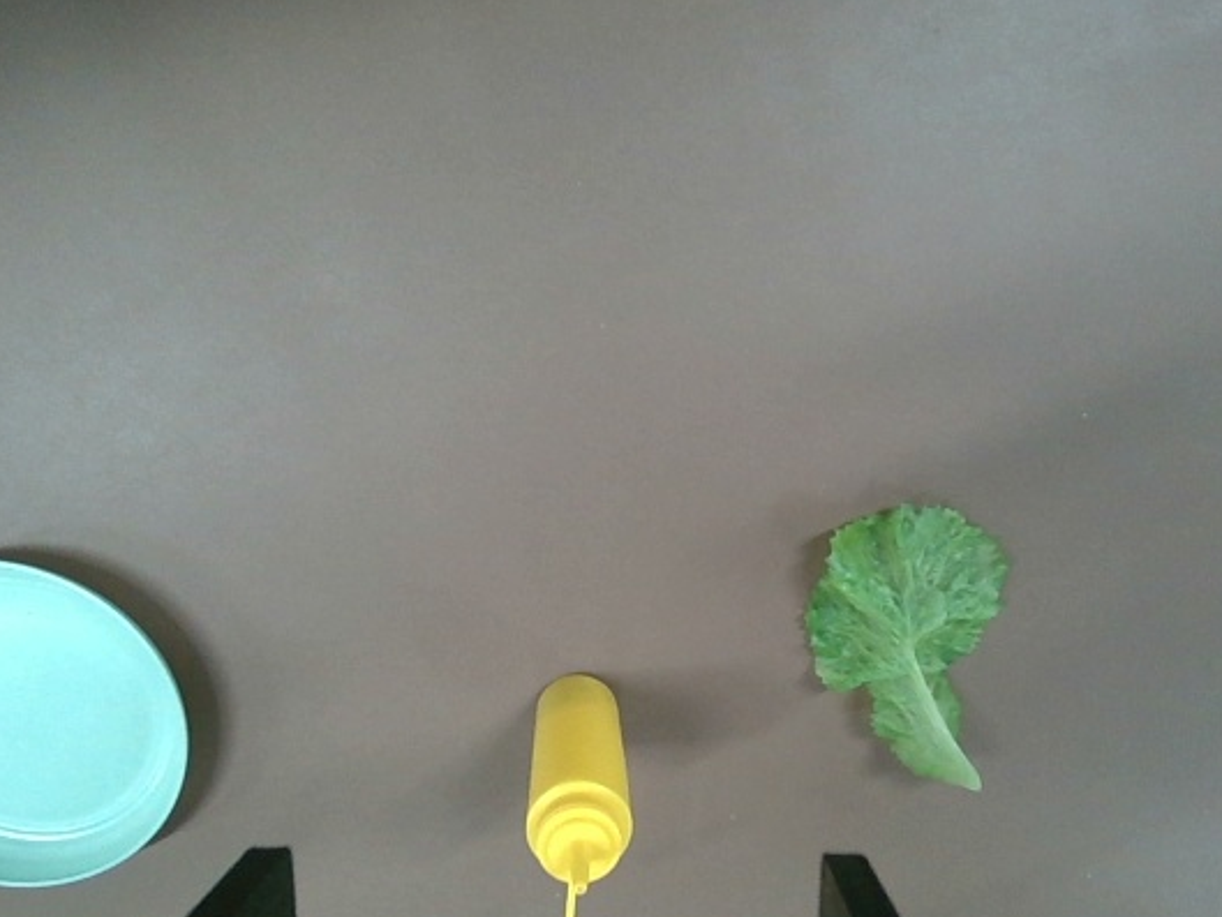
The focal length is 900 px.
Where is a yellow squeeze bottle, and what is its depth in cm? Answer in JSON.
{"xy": [580, 823], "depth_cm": 38.6}
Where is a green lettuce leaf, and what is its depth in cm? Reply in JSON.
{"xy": [904, 601], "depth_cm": 50.3}
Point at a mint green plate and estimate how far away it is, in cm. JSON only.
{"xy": [31, 707], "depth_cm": 51.1}
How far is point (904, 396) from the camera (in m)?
0.496
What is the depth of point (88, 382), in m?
0.474
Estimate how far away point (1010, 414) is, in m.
0.501
